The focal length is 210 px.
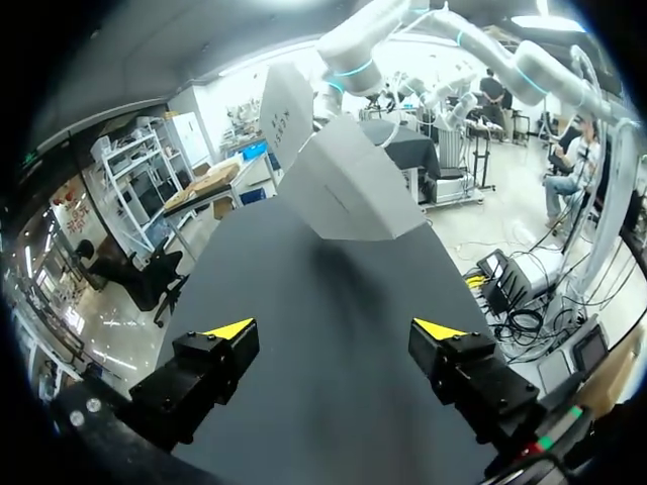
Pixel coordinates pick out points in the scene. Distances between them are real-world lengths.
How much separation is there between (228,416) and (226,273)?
1.231ft

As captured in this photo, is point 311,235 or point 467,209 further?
point 467,209

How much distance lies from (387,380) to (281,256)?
0.382 meters

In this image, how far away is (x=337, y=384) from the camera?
270mm

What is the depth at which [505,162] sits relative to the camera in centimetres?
232.3

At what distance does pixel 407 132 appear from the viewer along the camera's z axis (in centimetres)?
124.7

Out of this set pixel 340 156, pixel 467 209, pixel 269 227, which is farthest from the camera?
pixel 467 209

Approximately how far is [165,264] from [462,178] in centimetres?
248.6

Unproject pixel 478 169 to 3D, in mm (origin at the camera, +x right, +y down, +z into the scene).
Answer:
(1777, -989, 2020)

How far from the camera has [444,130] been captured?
4.938 feet

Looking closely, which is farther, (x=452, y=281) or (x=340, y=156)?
(x=452, y=281)

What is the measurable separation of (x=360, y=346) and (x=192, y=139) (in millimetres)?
4116

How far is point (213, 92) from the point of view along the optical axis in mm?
3138

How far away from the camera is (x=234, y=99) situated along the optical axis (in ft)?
11.063

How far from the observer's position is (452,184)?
5.031ft

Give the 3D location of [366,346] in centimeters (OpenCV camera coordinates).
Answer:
(5.2, 15.1, 30.8)

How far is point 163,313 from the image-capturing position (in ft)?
4.758

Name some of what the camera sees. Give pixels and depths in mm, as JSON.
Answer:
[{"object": "box", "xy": [344, 181], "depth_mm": 206}]
